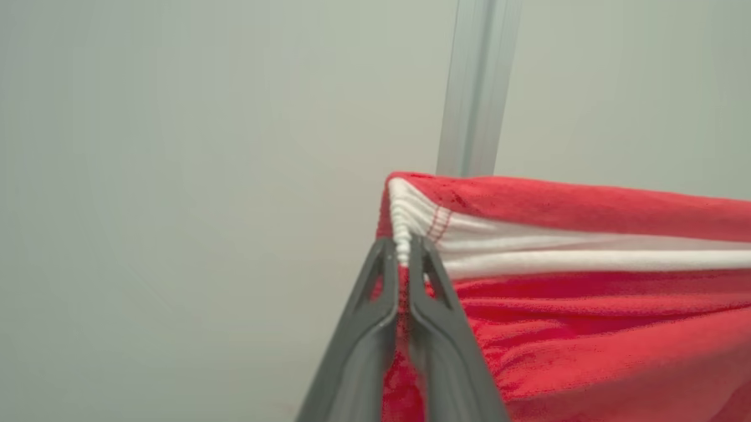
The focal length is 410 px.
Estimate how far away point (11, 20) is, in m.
0.32
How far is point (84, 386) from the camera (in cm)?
40.1
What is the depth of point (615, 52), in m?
0.46
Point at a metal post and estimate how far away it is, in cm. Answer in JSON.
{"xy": [477, 57], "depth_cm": 42.6}
